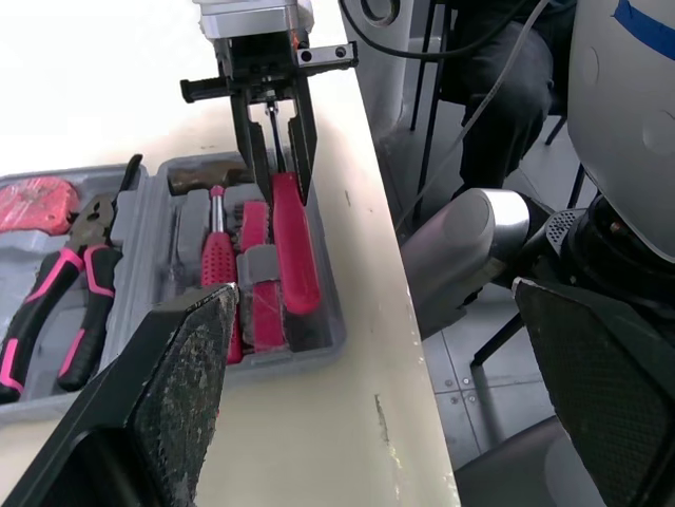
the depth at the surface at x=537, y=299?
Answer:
Its depth is about 0.095 meters.
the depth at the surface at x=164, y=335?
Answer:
Its depth is about 0.069 meters.
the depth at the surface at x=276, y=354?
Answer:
Its depth is about 0.212 meters.
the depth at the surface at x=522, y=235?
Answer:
Its depth is about 0.387 meters.
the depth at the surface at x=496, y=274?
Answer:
Its depth is about 0.418 meters.
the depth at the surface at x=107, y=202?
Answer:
Its depth is about 0.291 meters.
